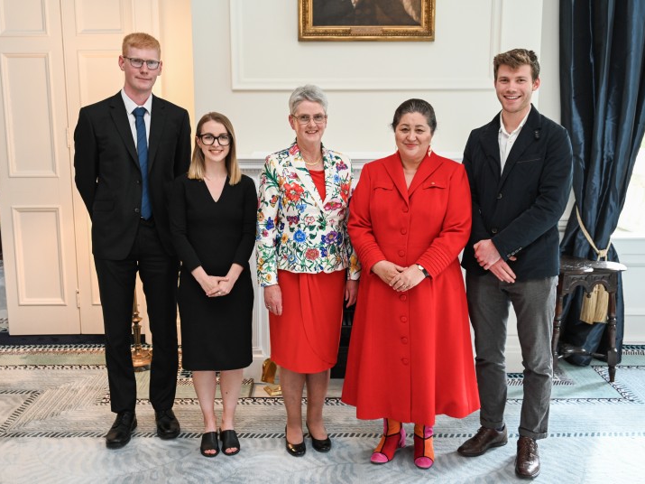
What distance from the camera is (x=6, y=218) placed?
4021mm

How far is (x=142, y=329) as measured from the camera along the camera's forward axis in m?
4.06

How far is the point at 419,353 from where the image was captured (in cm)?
236

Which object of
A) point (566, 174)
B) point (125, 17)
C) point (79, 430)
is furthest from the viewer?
point (125, 17)

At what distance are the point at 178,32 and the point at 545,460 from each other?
3.01 m

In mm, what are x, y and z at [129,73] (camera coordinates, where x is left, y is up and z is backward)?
(749, 653, -2487)

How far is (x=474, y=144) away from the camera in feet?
8.04

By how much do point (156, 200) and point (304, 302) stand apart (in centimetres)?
72

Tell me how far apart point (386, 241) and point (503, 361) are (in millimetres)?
695

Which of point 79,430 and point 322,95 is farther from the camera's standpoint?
point 79,430

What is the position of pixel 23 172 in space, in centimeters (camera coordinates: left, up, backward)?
(185, 43, -398)

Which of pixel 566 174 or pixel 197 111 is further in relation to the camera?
pixel 197 111

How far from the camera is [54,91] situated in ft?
12.8

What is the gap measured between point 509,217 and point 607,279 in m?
1.32

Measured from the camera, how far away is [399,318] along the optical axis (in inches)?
93.5

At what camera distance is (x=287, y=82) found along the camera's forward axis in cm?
326

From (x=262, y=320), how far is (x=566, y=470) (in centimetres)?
165

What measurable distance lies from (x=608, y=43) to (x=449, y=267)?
184cm

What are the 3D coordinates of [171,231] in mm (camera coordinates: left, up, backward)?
(583, 40, -2479)

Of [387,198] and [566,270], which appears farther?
[566,270]

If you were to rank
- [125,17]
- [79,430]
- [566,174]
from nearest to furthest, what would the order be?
[566,174], [79,430], [125,17]

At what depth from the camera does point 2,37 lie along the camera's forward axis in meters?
3.83

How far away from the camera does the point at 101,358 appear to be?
374 cm
